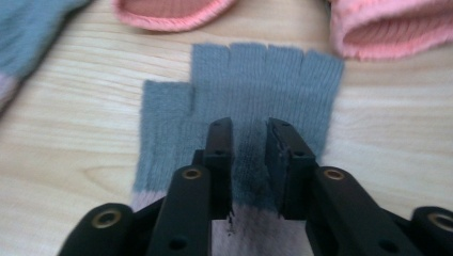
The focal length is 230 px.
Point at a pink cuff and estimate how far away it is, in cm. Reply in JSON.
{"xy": [160, 15], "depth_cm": 15.2}
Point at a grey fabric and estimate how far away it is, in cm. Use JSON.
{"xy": [259, 82], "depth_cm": 11.9}
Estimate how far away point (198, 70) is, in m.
0.135
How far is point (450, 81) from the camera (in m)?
0.139
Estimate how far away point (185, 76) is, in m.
0.151
